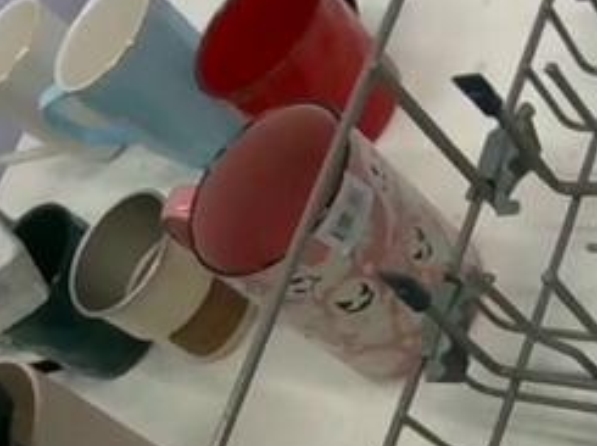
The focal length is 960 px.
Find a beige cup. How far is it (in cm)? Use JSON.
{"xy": [181, 308], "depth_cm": 51.9}
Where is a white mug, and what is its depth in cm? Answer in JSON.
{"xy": [8, 74], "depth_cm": 64.2}
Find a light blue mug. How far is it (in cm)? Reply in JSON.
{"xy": [125, 57], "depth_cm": 55.2}
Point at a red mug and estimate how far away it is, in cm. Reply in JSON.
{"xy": [310, 49], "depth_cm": 49.2}
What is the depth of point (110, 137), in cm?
63.6
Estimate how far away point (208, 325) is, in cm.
53.4
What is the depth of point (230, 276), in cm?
39.9
